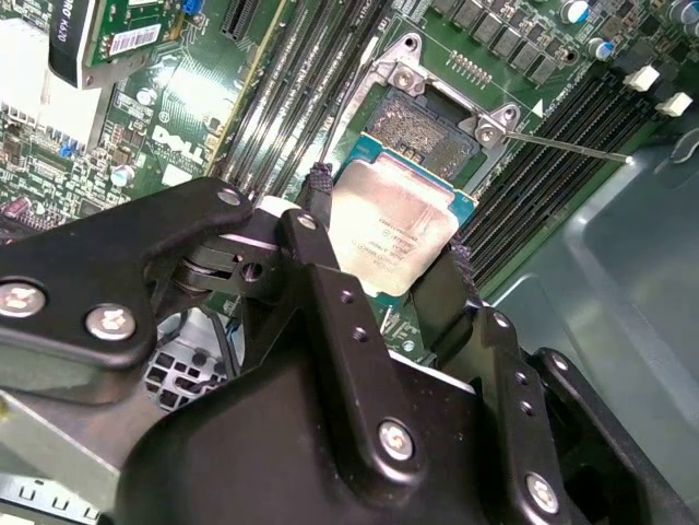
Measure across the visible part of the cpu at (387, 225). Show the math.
Actual size: about 4.2 cm
Edge pixels: (331, 191), (437, 255)
Size in the image = sqrt((437 - 331)^2 + (255 - 191)^2) = 124 px
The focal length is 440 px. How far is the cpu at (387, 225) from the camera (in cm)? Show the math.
Depth = focal length * actual size / size in the image = 440 * 4.2 / 124 = 14.9 cm
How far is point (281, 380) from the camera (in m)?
0.069
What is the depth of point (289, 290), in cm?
9.5
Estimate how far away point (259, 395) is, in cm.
6.5
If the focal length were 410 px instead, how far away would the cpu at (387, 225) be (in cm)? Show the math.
Depth = focal length * actual size / size in the image = 410 * 4.2 / 124 = 13.9 cm
